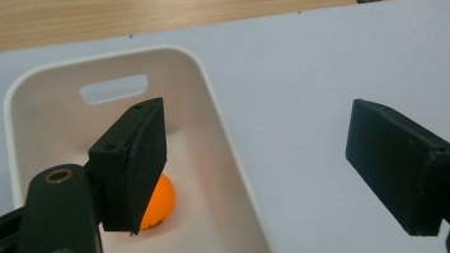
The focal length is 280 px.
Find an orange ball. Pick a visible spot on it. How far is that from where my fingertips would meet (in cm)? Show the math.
Where the fingertips would meet: pixel (253, 118), depth ≈ 11.2 cm
Orange ball: pixel (160, 207), depth ≈ 19.4 cm
Forward = object depth − fingertip depth = 19.4 − 11.2 = 8.2 cm
Right of the fingertips ≈ -5.8 cm
Down from the fingertips ≈ 6.5 cm
Distance = √(forward² + right² + down²) = √(8.2² + (-5.8)² + 6.5²) = 12.0 cm
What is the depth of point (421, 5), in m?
0.40
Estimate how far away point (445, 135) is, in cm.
30.0
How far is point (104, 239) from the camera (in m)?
0.19
